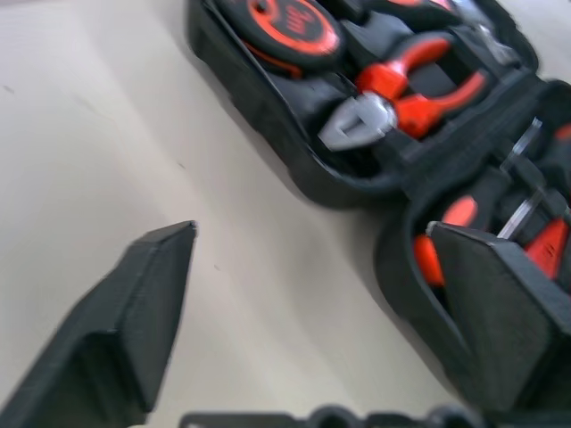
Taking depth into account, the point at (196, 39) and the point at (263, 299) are 122 mm apart.
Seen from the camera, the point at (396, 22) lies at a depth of 208 mm.
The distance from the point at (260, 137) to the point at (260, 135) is 1 mm.
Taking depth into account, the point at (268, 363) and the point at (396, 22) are 201 mm apart.
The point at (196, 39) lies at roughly 163 mm from the camera.
